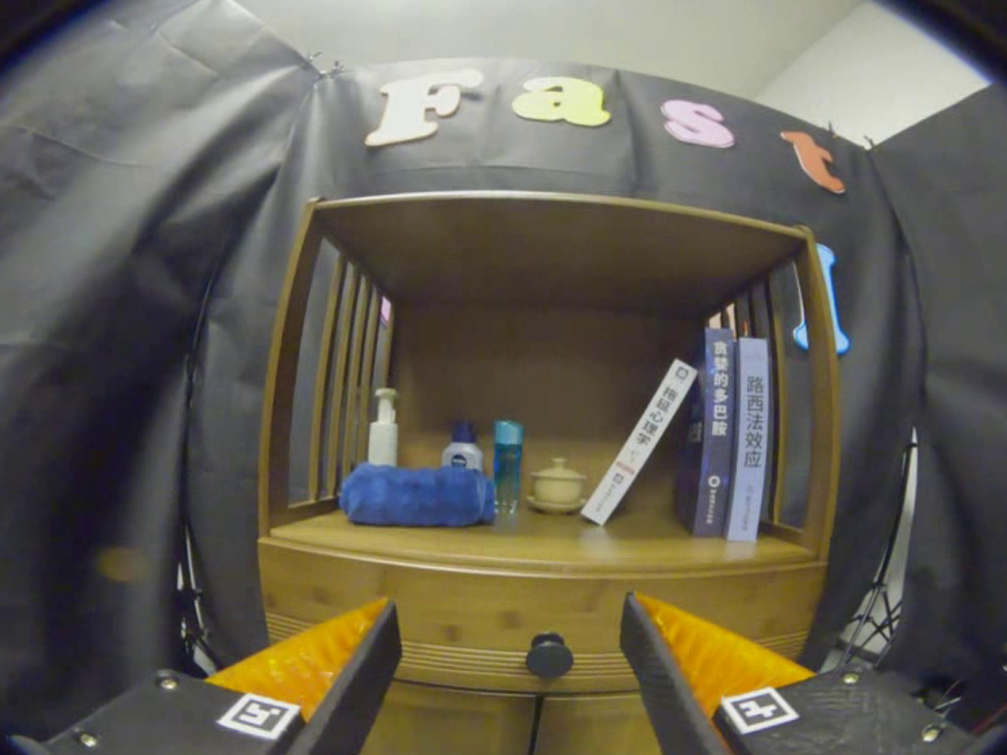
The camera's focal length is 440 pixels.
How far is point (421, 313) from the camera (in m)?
0.726
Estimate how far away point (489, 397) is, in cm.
71.8
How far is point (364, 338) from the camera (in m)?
0.587
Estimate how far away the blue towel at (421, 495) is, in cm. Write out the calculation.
True size ≈ 17.0 cm
Edges: (339, 492), (493, 498)
Apparent size = √((493 − 339)² + (498 − 492)²) = 154 px
Distance = focal length × true size ÷ apparent size = 440 × 17.0 ÷ 154 = 48.6 cm
